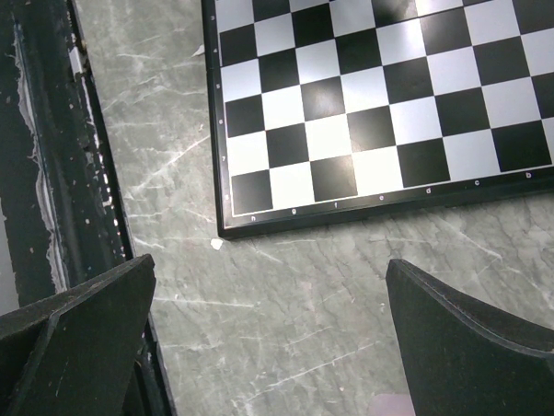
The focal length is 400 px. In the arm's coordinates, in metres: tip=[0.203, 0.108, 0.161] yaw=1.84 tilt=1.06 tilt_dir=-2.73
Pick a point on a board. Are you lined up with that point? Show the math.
Board: at (397, 105)
Where the gripper would land, going straight down: (328, 279)
Error right in the image ≈ 0.055 m
Error up in the image ≈ 0.124 m
Image right, in the arm's axes = (cos(yaw), sin(yaw)) = (cos(1.84), sin(1.84)) = (-0.266, 0.964)
Image up, in the arm's axes = (-sin(yaw), cos(yaw)) = (-0.964, -0.266)
Move = error right × image right + error up × image up = 0.055 × (-0.266, 0.964) + 0.124 × (-0.964, -0.266) = (-0.134, 0.020) m
New position = tip + move = (0.203, 0.108) + (-0.134, 0.020) = (0.069, 0.128) m
Length of the move = √((-0.134)² + 0.020²) = 0.135 m
Lined up (within 0.02 m)? 0.135 ≥ 0.02, so no
